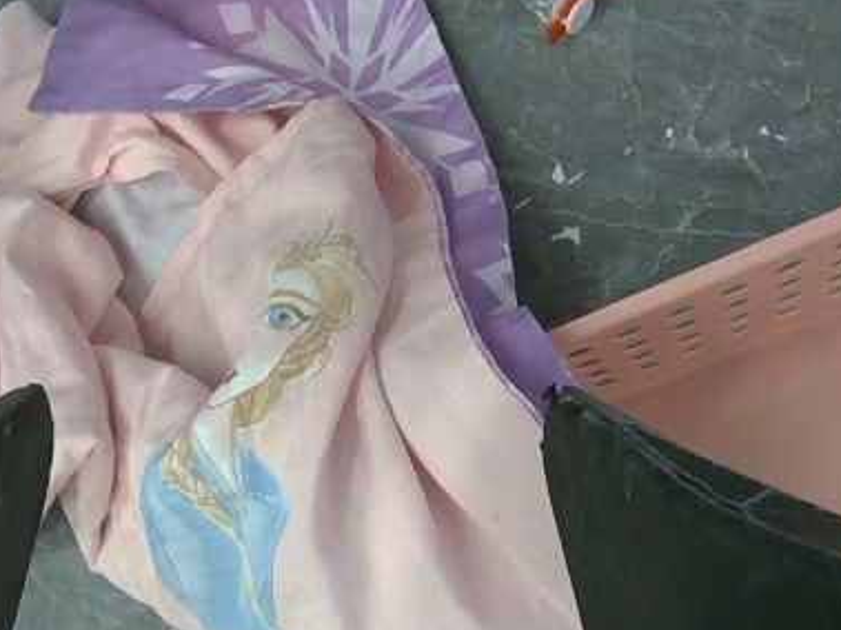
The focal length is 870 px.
For the next grasp on the basket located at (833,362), shift left or shift right?
Right
what's the forward distance to the basket from the fingertips along the approach axis
Approximately 7.8 centimeters
